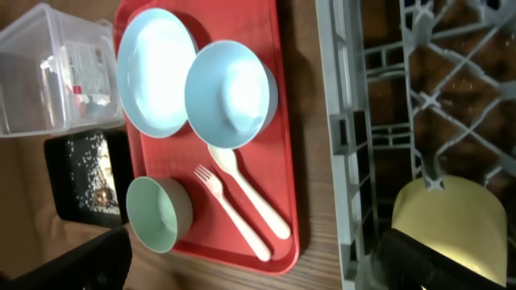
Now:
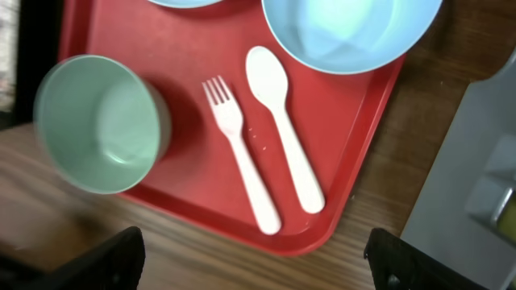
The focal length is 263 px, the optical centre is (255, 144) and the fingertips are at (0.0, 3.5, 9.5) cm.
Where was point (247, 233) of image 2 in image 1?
[253, 263]
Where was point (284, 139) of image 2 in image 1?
[246, 191]
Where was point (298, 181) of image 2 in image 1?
[267, 218]
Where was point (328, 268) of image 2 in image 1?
[319, 281]
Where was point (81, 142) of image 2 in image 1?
[152, 225]
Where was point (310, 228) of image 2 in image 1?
[289, 250]
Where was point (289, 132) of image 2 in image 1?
[246, 185]
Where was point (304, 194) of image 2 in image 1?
[274, 226]
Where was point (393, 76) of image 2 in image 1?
[286, 124]
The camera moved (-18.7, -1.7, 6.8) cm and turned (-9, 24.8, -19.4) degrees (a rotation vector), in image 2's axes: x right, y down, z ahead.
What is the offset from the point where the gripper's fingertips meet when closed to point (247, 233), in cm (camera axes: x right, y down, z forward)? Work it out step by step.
Match in image 1: (253, 263)
Lens distortion: small
With the camera's turn undone = (253, 263) rotated by (9, -24.8, 19.4) degrees = (99, 201)
Disparity in x = 99 − 247 = -148 px
Pixels from centre = 99 − 255 = -156 px
Depth = (focal length × move right − pixels from centre × move ahead) ÷ disparity = (263 × (-18.7) − (-156) × 6.8) ÷ (-148) = (-4918.1 − (-1060.8)) ÷ (-148) = -3857.3 ÷ (-148) = 26.1 cm
Right of the camera = (x − centre x) × depth ÷ focal length = (247 − 255) × 26.1 ÷ 263 = -0.8 cm
Down from the camera = (y − centre y) × depth ÷ focal length = (233 − 144) × 26.1 ÷ 263 = 8.8 cm
From the fingertips = (right, down, depth) − fingertips = (-0.8, 8.8, 26.1) − (0.0, 3.5, 9.5) = (-0.8, 5.3, 16.6) cm
Between the fingers? no
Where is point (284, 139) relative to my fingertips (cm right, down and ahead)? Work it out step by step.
Match in image 1: (246, 191)
Lens distortion: small
With the camera's turn undone = (246, 191) rotated by (9, -24.8, 19.4) degrees = (115, 125)
Disparity in x = 115 − 284 = -169 px
Pixels from centre = 115 − 255 = -140 px
Depth = (focal length × move right − pixels from centre × move ahead) ÷ disparity = (263 × (-18.7) − (-140) × 6.8) ÷ (-169) = (-4918.1 − (-952)) ÷ (-169) = -3966.1 ÷ (-169) = 23.5 cm
Right of the camera = (x − centre x) × depth ÷ focal length = (284 − 255) × 23.5 ÷ 263 = 2.6 cm
Down from the camera = (y − centre y) × depth ÷ focal length = (139 − 144) × 23.5 ÷ 263 = -0.4 cm
From the fingertips = (right, down, depth) − fingertips = (2.6, -0.4, 23.5) − (0.0, 3.5, 9.5) = (2.6, -3.9, 14.0) cm
Between the fingers? no
